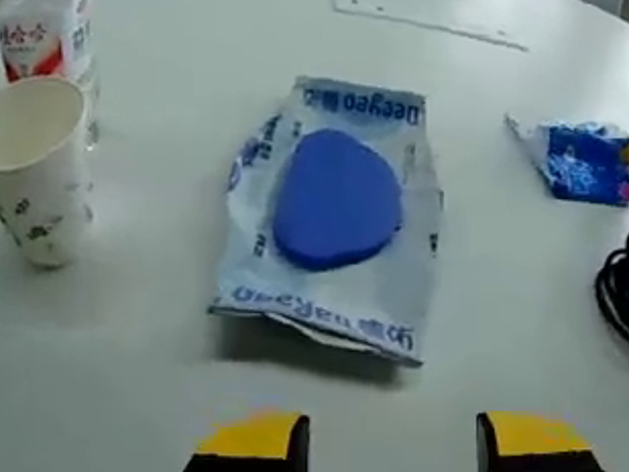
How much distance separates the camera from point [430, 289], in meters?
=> 0.224 m.
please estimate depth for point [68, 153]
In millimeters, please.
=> 158 mm.
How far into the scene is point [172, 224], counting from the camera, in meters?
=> 0.234 m.
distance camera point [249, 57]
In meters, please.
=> 0.358 m.
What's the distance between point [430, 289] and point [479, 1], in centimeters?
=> 63.5 cm.
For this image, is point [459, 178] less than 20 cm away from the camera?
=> No.
